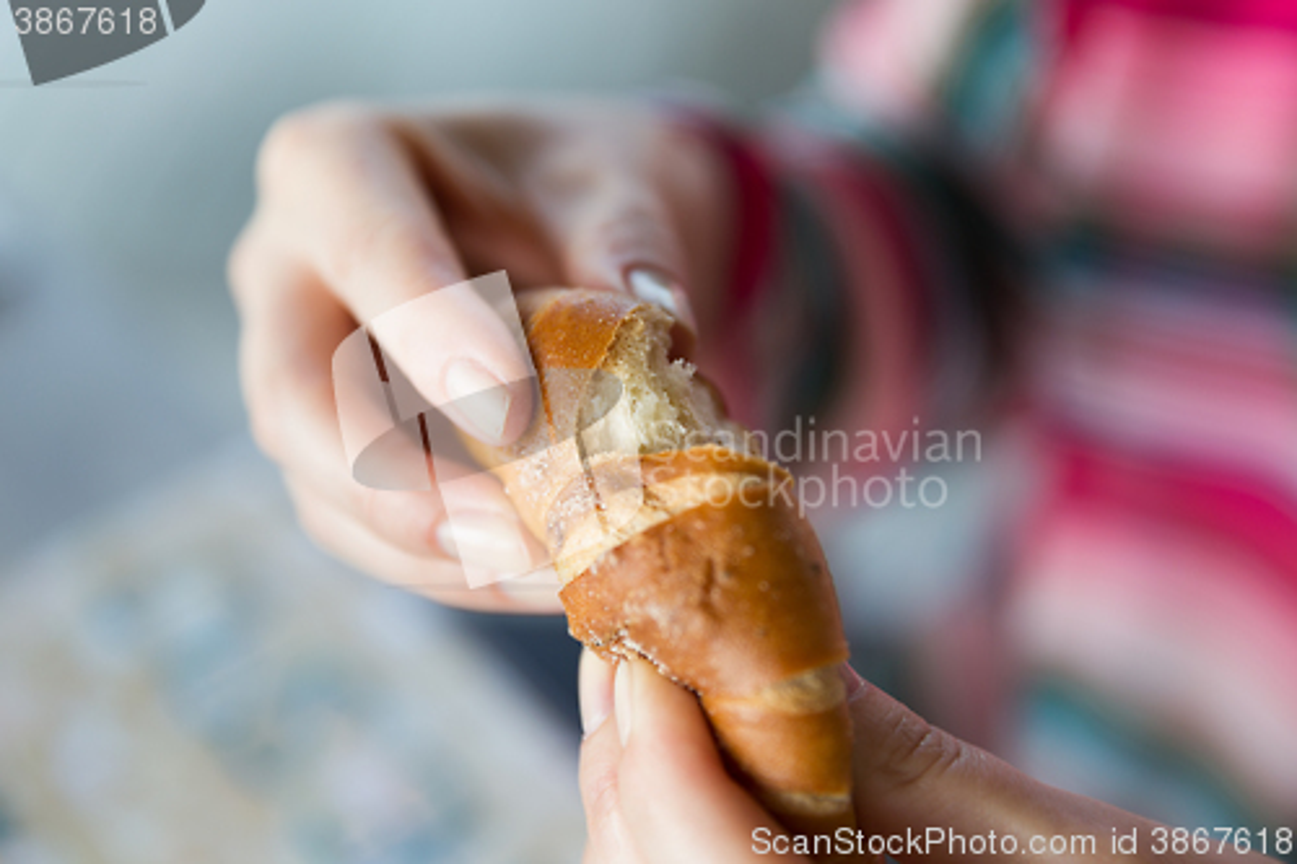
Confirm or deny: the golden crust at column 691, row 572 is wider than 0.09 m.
no

